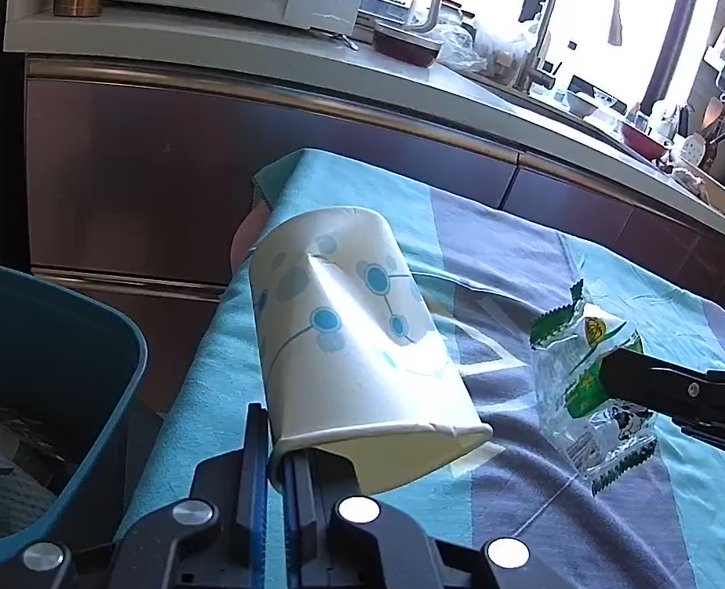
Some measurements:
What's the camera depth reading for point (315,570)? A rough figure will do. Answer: about 3 inches
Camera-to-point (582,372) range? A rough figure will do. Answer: about 7 inches
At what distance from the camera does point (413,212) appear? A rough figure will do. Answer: about 17 inches
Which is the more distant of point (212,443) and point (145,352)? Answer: point (145,352)
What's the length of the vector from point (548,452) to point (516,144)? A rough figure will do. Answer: about 23 inches
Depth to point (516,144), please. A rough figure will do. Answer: about 28 inches
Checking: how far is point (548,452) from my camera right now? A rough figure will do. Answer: about 10 inches
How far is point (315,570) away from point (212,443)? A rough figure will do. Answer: about 5 inches
